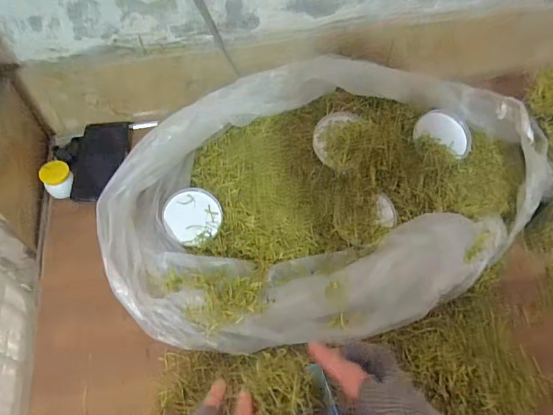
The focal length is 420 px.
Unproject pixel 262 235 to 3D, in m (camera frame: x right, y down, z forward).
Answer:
(-0.021, 0.040, 0.605)

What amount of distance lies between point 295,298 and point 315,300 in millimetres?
26

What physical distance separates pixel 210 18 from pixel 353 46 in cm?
25.0

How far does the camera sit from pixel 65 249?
0.59 metres

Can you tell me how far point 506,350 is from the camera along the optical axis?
56.2 cm

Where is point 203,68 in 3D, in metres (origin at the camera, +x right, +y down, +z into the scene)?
(-0.124, -0.236, 0.709)

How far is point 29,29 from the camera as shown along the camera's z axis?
23.69 inches

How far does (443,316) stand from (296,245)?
0.718 feet

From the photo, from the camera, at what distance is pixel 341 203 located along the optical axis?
60.2cm

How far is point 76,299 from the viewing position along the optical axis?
56.0 cm

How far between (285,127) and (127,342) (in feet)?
1.22

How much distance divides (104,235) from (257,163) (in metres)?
0.24

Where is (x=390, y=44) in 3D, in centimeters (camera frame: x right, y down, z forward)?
(19.8, -28.4, 74.8)

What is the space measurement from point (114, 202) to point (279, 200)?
0.755 ft

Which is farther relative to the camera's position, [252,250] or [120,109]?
[120,109]

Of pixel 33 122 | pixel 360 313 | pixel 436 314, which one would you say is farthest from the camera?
pixel 33 122

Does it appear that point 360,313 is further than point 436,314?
No

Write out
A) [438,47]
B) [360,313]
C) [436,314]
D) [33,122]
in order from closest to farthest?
[360,313], [436,314], [33,122], [438,47]

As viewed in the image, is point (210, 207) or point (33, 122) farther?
point (33, 122)

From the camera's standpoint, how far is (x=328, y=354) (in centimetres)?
39.6

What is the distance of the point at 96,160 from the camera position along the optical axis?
738 millimetres

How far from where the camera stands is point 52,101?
2.307ft

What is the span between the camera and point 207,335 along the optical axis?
0.52 m
